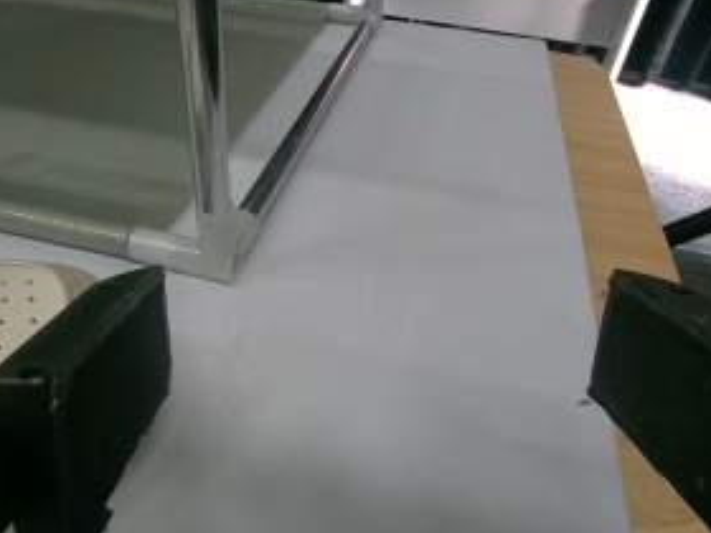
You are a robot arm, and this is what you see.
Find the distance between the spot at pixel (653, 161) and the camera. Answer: around 158.1 centimetres
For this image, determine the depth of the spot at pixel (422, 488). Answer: around 13.2 centimetres
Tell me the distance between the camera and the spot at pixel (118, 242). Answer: around 17.6 centimetres
